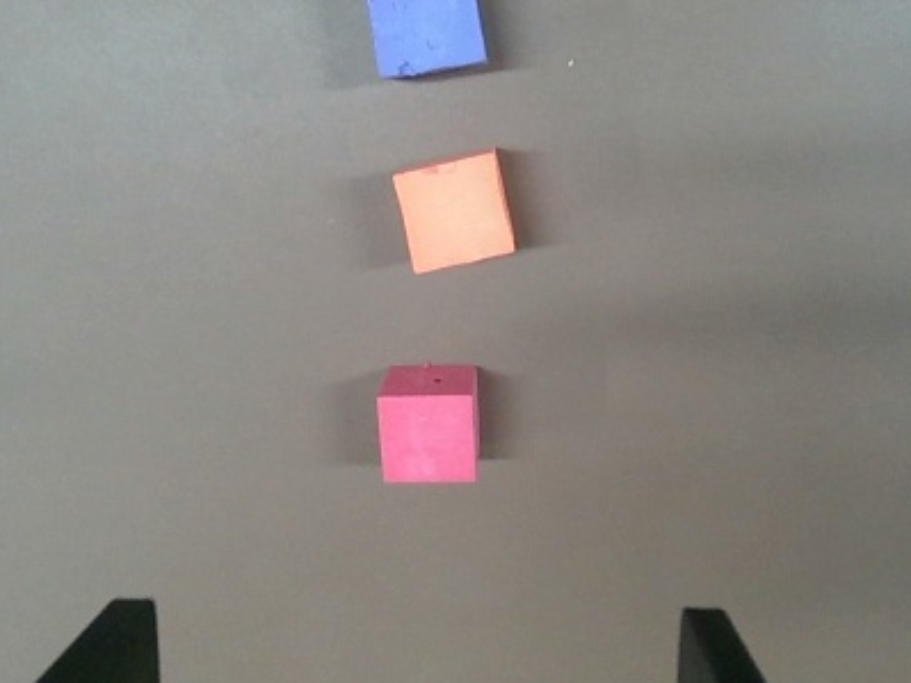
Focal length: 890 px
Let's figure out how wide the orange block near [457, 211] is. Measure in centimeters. 6 cm.
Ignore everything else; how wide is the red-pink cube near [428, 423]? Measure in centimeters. 6 cm.
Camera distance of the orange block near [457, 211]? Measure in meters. 0.52 m.
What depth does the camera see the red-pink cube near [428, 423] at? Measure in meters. 0.56 m.
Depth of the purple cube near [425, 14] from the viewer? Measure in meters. 0.49 m.
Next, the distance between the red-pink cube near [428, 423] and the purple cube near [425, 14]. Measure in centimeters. 24 cm.
